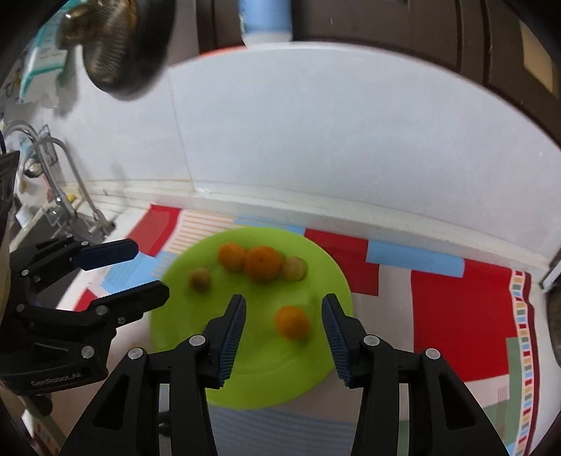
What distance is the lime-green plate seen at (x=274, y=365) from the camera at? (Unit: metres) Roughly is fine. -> The depth is 0.17 m.
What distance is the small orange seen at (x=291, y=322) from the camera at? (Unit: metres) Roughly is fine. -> The depth is 0.18 m.
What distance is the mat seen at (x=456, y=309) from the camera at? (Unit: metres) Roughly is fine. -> The depth is 0.20 m.
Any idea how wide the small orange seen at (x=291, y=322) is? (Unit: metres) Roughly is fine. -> 0.04 m wide.
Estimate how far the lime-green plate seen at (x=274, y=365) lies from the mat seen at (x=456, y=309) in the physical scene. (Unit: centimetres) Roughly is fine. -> It's about 23 cm.
